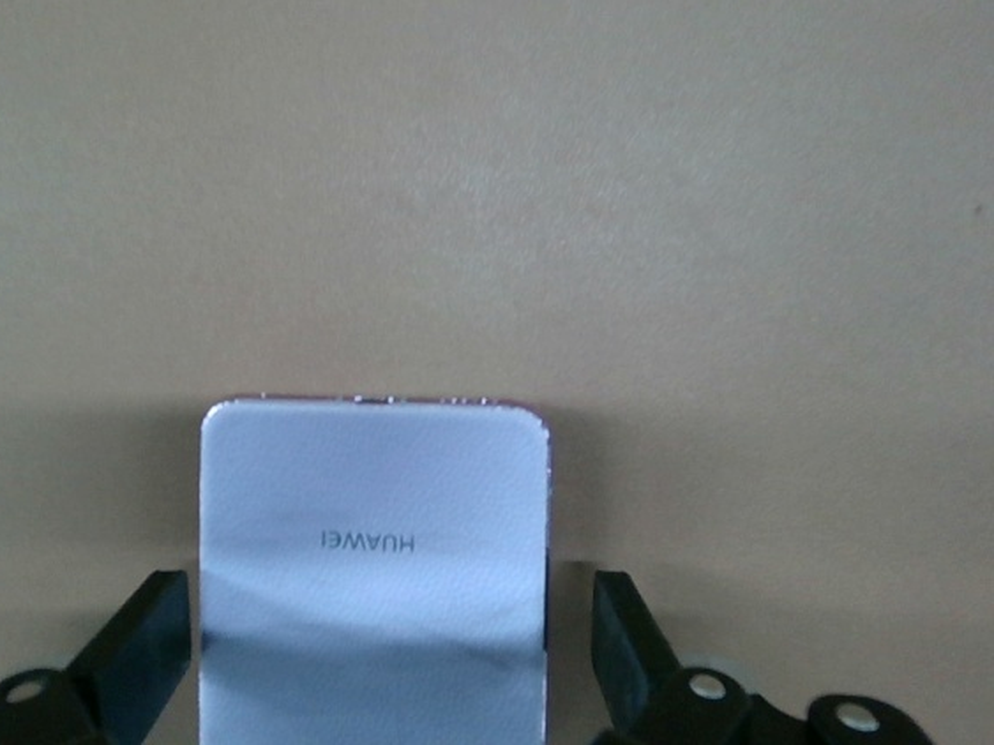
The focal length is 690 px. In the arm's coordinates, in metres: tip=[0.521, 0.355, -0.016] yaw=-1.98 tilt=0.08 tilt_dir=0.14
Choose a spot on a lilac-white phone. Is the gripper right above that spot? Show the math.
Lilac-white phone: pixel (373, 571)
Spot straight below the gripper: (391, 587)
Offset right in the picture ≈ -0.001 m
Offset up in the picture ≈ 0.013 m
Picture right, in the arm's axes = (cos(yaw), sin(yaw)) = (cos(-1.98), sin(-1.98)) = (-0.398, -0.917)
Picture up, in the arm's axes = (-sin(yaw), cos(yaw)) = (0.917, -0.398)
Move = offset right * picture right + offset up * picture up = -0.001 * (-0.398, -0.917) + 0.013 * (0.917, -0.398) = (0.012, -0.004) m
New position = tip + move = (0.521, 0.355) + (0.012, -0.004) = (0.533, 0.351) m
Length of the move = sqrt(0.012^2 + (-0.004)^2) = 0.013 m
Lined up (within 0.02 m)? 0.013 < 0.02, so yes
